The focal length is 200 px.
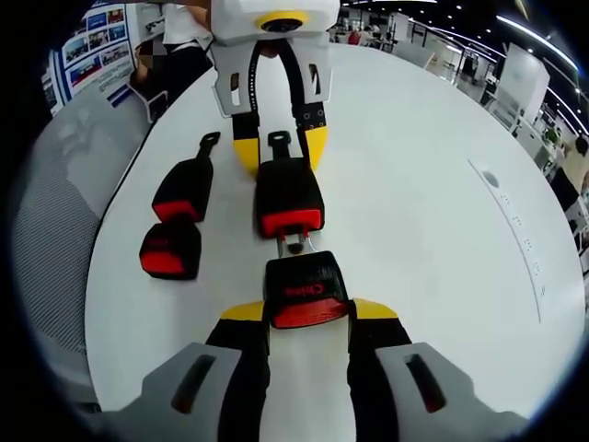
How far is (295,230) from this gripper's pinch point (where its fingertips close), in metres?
0.060

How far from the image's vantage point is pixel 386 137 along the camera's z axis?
24.9cm

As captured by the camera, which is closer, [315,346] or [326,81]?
[315,346]

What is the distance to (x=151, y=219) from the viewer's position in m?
0.172

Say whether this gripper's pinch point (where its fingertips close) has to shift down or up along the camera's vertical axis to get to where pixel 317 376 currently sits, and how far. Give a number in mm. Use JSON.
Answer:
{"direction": "down", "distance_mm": 45}

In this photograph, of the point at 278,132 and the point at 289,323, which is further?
the point at 278,132

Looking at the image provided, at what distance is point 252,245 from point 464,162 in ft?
1.131

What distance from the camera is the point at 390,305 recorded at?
0.129 m

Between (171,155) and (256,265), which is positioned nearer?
(256,265)

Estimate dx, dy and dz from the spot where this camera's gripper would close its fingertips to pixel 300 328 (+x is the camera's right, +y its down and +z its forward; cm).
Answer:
(-0.4, 1.4, -0.4)

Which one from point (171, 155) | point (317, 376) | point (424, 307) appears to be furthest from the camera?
point (171, 155)

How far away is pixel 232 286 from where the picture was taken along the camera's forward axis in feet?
0.451

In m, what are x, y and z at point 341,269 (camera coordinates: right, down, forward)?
(0.032, 0.039, 0.146)

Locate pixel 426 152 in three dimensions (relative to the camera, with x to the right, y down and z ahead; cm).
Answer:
(18.7, -10.0, 23.6)

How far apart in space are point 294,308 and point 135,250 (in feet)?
0.581

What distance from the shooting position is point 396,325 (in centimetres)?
7.5

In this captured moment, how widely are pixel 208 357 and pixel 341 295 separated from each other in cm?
8.8

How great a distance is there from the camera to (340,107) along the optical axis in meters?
0.299

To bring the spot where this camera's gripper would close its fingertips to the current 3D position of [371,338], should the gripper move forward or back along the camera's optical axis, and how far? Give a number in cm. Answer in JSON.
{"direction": "back", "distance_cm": 5.6}

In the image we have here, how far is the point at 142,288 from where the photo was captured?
0.425 ft

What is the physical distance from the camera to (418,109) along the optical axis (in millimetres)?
328

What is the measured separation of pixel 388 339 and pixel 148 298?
0.608ft

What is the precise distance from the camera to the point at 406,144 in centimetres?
24.4

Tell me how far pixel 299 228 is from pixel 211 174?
0.378 ft

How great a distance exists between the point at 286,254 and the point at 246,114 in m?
0.118

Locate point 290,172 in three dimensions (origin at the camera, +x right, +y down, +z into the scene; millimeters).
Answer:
(-9, -39, 160)

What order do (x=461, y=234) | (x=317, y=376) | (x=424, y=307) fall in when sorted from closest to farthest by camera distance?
(x=317, y=376)
(x=424, y=307)
(x=461, y=234)
